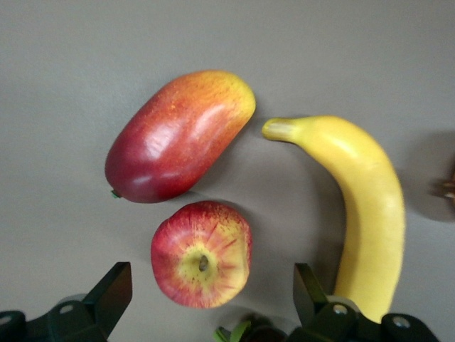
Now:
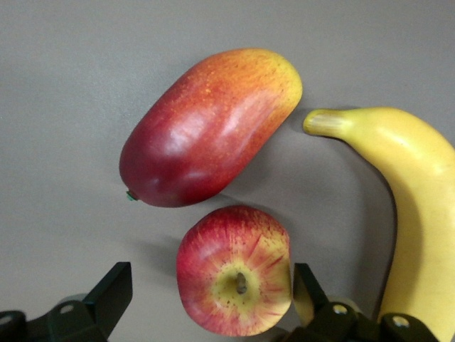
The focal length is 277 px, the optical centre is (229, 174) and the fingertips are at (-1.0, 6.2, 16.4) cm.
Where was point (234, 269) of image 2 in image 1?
[198, 252]
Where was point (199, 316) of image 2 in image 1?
[169, 291]
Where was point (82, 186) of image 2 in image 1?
[76, 187]
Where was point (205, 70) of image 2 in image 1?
[171, 89]
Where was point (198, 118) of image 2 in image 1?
[165, 129]
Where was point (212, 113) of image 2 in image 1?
[177, 125]
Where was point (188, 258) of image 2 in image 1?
[159, 242]
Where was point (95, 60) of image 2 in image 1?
[86, 80]
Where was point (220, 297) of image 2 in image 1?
[186, 274]
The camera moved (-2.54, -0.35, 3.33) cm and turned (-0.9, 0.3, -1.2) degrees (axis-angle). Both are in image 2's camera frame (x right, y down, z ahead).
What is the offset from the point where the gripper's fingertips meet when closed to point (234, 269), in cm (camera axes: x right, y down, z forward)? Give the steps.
Match in image 1: (198, 252)
Lens distortion: small
Without the rotation = (198, 252) rotated by (0.9, -0.3, 1.2) degrees = (195, 247)
Shift in x = 195 − 234 = -39 px
Pixels from centre = 195 − 229 = -34 px
Depth = (focal length × move right − pixels from centre × move ahead) ÷ shift = (277 × (-2.54) − (-34) × 3.33) ÷ (-39) = (-703.58 − (-113.22)) ÷ (-39) = -590.36 ÷ (-39) = 15.1 cm
Right of the camera = (x − centre x) × depth ÷ focal length = (234 − 229) × 15.1 ÷ 277 = 0.3 cm
Down from the camera = (y − centre y) × depth ÷ focal length = (269 − 174) × 15.1 ÷ 277 = 5.2 cm
Offset = (right, down, depth) − fingertips = (0.3, 5.2, 15.1) − (-1.0, 6.2, 16.4) = (1.3, -1.0, -1.3) cm
Between the fingers? maybe
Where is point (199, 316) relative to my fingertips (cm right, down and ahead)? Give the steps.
Match in image 1: (169, 291)
Lens distortion: small
Without the rotation = (169, 291) rotated by (0.9, -0.3, 1.2) degrees = (165, 285)
Shift in x = 165 − 199 = -34 px
Pixels from centre = 165 − 229 = -64 px
Depth = (focal length × move right − pixels from centre × move ahead) ÷ shift = (277 × (-2.54) − (-64) × 3.33) ÷ (-34) = (-703.58 − (-213.12)) ÷ (-34) = -490.46 ÷ (-34) = 14.4 cm
Right of the camera = (x − centre x) × depth ÷ focal length = (199 − 229) × 14.4 ÷ 277 = -1.6 cm
Down from the camera = (y − centre y) × depth ÷ focal length = (316 − 174) × 14.4 ÷ 277 = 7.4 cm
Offset = (right, down, depth) − fingertips = (-1.6, 7.4, 14.4) − (-1.0, 6.2, 16.4) = (-0.6, 1.2, -2.0) cm
Between the fingers? maybe
